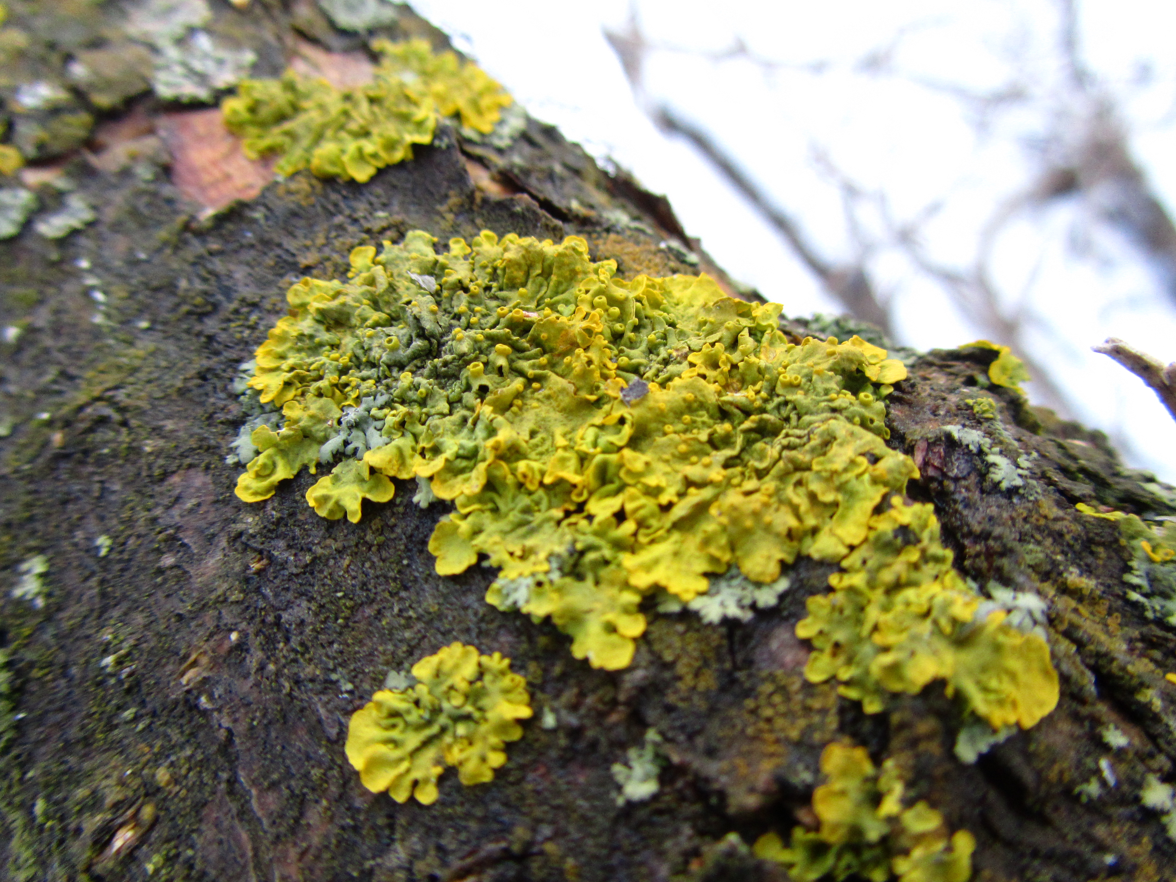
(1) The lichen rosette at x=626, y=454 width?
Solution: 3.0 cm
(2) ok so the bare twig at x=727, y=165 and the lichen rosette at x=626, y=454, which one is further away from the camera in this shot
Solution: the bare twig
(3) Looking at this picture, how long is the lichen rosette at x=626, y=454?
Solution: 6.6 cm
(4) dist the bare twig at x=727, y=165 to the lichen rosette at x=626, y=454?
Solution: 23.6 cm
